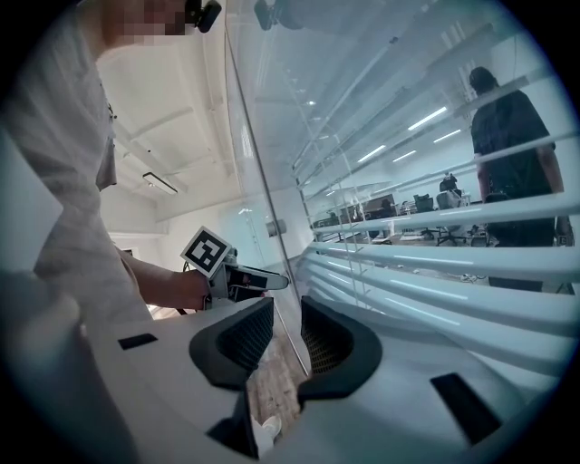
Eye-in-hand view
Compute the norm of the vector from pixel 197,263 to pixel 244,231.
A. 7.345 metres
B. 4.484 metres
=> B. 4.484 metres
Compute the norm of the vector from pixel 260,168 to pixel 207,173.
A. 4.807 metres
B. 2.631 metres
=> A. 4.807 metres
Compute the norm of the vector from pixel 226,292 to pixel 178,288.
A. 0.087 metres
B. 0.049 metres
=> A. 0.087 metres
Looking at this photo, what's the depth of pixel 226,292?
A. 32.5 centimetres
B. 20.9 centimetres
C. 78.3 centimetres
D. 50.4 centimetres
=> B. 20.9 centimetres
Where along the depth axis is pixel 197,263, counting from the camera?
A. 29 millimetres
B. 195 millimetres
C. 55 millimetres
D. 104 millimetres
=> B. 195 millimetres
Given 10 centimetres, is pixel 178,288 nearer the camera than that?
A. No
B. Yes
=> A. No
